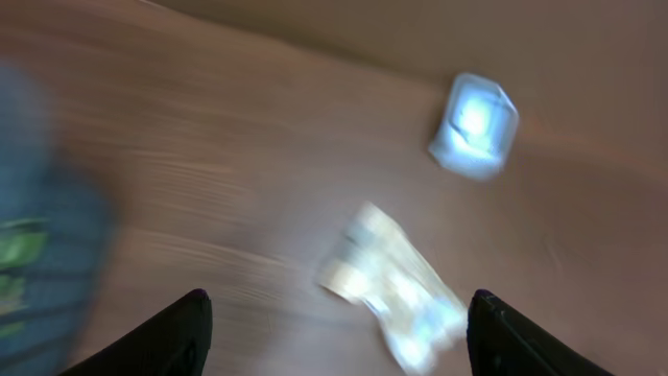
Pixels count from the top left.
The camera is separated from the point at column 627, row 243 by sixty-two centimetres.
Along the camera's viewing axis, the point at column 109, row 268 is forty-six centimetres out.
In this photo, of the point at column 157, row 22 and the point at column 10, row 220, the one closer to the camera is the point at column 10, row 220.
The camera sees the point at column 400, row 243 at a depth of fifty-four centimetres.
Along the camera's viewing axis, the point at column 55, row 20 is fifty-four centimetres out.
